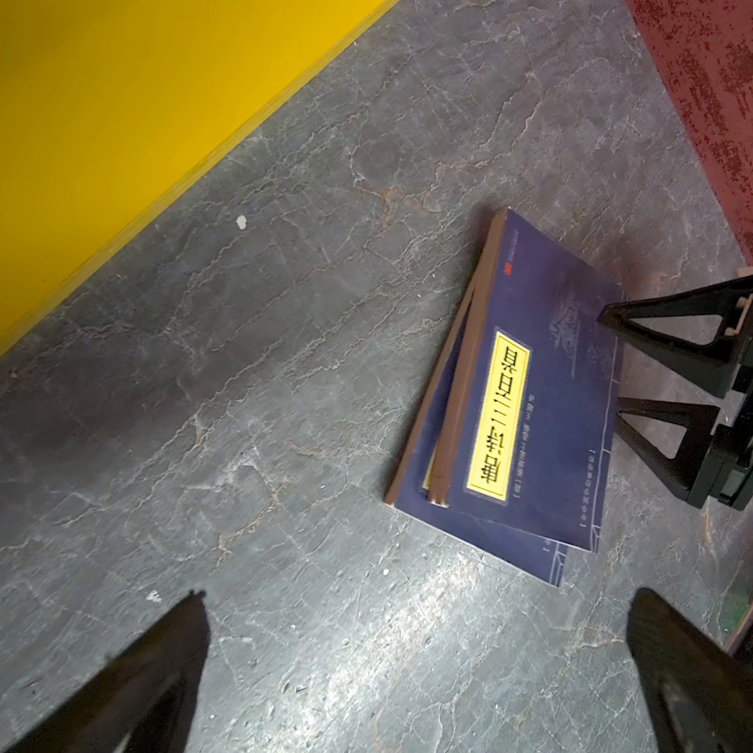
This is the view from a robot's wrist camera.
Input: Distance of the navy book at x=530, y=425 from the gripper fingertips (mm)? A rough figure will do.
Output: 190 mm
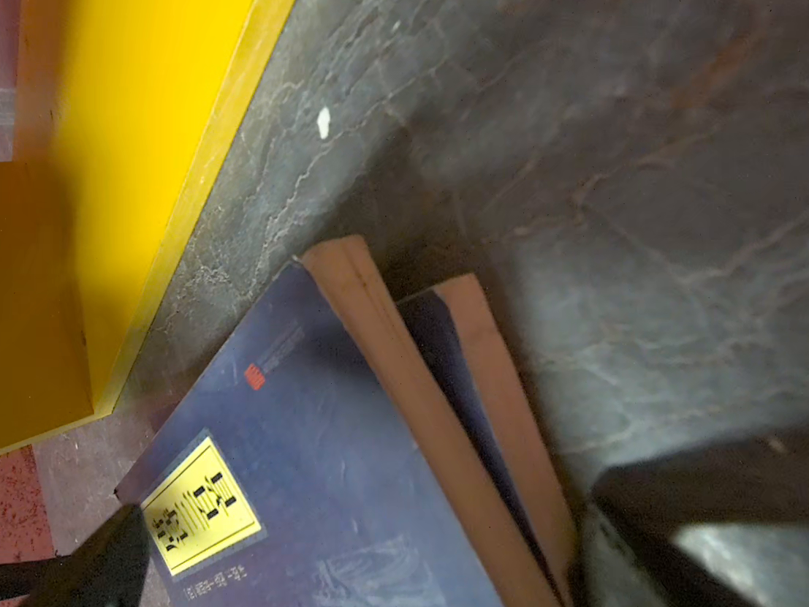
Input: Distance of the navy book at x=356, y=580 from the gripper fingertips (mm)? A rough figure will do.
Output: 31 mm
